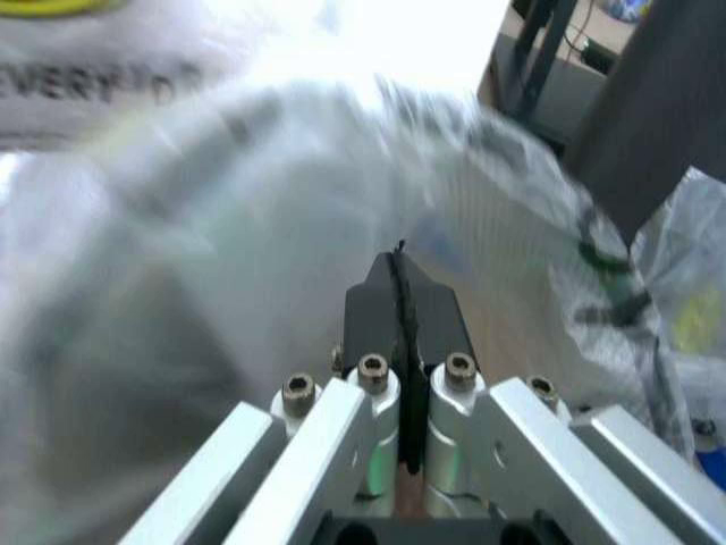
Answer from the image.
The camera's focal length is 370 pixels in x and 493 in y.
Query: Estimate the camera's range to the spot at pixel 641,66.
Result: Estimated at 48.2 cm.
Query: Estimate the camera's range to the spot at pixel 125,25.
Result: Estimated at 20.7 cm.
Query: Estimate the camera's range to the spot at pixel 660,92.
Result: Estimated at 46.7 cm.
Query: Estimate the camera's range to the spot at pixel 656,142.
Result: Estimated at 47.9 cm.
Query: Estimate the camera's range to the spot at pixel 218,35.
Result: Estimated at 21.9 cm.
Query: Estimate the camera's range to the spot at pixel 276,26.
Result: Estimated at 22.0 cm.
